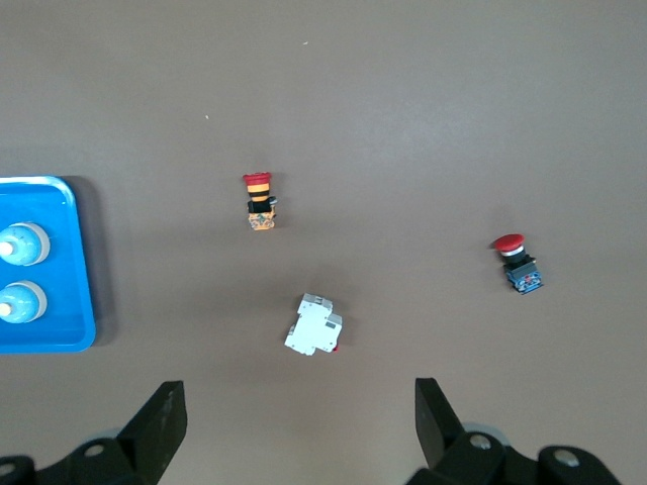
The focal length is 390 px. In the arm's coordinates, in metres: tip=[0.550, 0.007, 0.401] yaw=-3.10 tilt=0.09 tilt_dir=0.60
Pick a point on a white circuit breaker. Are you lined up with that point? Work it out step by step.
White circuit breaker: at (315, 330)
Spot straight below the gripper: (338, 238)
Offset right in the picture: about -0.030 m
Offset up in the picture: about -0.127 m
Picture right, in the arm's axes = (cos(yaw), sin(yaw)) = (cos(-3.10), sin(-3.10)) = (-0.999, -0.042)
Picture up, in the arm's axes = (-sin(yaw), cos(yaw)) = (0.042, -0.999)
Move = offset right * picture right + offset up * picture up = -0.030 * (-0.999, -0.042) + (-0.127) * (0.042, -0.999) = (0.025, 0.128) m
New position = tip + move = (0.550, 0.007) + (0.025, 0.128) = (0.575, 0.135) m
Length of the move = sqrt(0.025^2 + 0.128^2) = 0.130 m
Lined up (within 0.02 m)? 0.130 >= 0.02, so no
